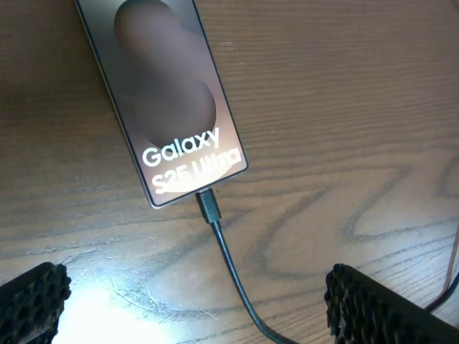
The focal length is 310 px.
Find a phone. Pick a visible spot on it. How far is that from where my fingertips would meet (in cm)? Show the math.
Where the fingertips would meet: pixel (194, 282), depth ≈ 9.5 cm
Phone: pixel (144, 32), depth ≈ 20.1 cm
Forward = object depth - fingertip depth = 20.1 - 9.5 = 10.6 cm
Right of the fingertips ≈ -3.3 cm
Down from the fingertips ≈ -12.5 cm
Distance = √(forward² + right² + down²) = √(10.6² + (-3.3)² + (-12.5)²) = 16.7 cm
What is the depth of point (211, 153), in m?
0.22
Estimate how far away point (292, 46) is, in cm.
25.8
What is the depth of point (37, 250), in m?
0.19
